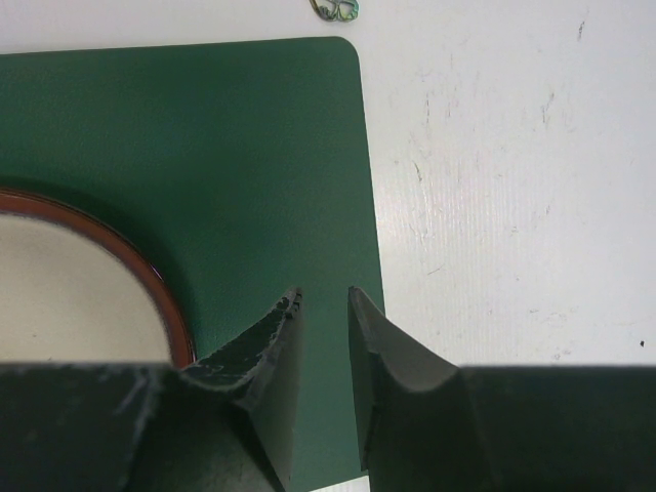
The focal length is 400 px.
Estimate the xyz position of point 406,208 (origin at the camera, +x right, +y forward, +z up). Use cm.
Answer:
(5.1, 26.4, 2.7)

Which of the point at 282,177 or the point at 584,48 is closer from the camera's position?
the point at 282,177

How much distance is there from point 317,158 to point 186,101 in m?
0.081

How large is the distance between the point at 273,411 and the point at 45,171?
0.212 m

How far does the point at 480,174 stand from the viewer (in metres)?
0.272

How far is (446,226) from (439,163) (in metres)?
0.042

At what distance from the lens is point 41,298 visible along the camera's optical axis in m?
0.214

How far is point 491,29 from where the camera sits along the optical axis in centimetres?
25.7

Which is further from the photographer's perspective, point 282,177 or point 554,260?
point 554,260

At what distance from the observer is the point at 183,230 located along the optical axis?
0.232 meters

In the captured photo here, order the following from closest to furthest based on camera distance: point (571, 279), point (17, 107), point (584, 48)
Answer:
point (17, 107)
point (584, 48)
point (571, 279)

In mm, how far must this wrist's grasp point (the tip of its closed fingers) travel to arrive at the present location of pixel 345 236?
110

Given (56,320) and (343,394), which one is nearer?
(56,320)

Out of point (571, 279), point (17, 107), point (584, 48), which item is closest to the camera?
point (17, 107)

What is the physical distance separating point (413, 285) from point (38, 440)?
0.256 metres

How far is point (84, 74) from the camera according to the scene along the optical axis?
0.688 feet

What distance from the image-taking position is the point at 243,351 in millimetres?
86

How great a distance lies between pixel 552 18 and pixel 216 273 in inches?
10.91

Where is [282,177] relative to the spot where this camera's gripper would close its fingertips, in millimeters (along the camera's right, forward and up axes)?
(-27, 92, 61)

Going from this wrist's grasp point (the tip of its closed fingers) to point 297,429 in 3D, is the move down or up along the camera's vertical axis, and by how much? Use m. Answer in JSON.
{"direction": "down", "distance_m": 0.106}

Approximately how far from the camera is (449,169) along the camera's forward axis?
0.873 ft

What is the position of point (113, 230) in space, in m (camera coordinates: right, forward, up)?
(-0.115, 0.211, 0.010)

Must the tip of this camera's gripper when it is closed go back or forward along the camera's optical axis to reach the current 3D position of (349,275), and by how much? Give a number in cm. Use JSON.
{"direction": "forward", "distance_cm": 11.1}

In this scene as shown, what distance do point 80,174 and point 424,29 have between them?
0.724 feet

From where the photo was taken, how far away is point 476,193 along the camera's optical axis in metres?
0.273

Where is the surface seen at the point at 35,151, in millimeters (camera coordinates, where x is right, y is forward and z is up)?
(-157, 210, 52)

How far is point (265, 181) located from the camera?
0.785ft
